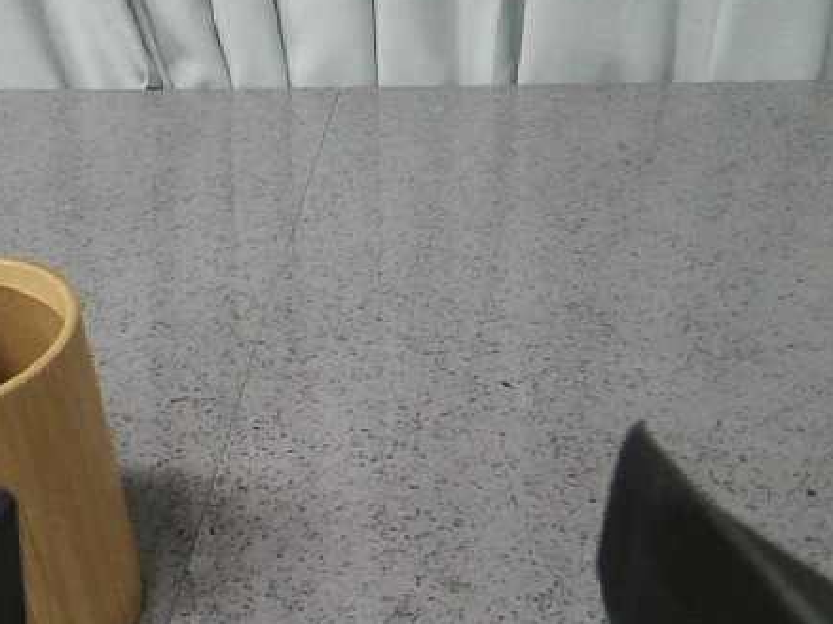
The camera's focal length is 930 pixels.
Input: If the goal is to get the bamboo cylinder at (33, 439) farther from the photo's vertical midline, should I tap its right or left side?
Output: Right
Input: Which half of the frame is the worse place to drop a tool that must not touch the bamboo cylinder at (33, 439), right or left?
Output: Left
